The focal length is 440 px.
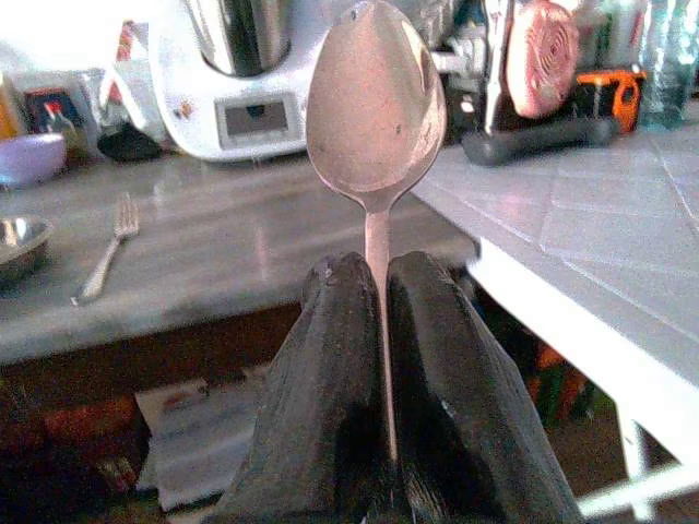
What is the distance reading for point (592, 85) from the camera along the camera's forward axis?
1.887 feet

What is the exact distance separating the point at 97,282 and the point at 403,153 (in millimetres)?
309

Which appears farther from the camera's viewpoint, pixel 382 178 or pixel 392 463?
pixel 382 178

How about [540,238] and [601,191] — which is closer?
[540,238]

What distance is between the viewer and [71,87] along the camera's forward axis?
79.2 cm

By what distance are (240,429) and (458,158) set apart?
23.12 inches

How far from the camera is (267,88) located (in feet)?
2.17

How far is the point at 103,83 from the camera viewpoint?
79.7 cm

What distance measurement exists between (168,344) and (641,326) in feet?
0.95

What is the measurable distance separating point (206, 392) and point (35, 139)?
0.54m

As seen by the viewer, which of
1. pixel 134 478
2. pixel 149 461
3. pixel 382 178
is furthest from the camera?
pixel 134 478

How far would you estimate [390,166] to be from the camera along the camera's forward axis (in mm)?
123

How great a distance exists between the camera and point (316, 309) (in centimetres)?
7.4

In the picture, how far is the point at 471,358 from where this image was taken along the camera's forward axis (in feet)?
0.21

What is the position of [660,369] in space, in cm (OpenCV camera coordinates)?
(13.8, 4.9, 19.4)

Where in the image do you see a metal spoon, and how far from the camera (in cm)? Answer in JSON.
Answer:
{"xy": [375, 109], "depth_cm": 12.4}

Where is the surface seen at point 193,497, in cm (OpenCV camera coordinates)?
(-23.7, 36.9, 67.8)

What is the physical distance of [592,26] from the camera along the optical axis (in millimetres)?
646
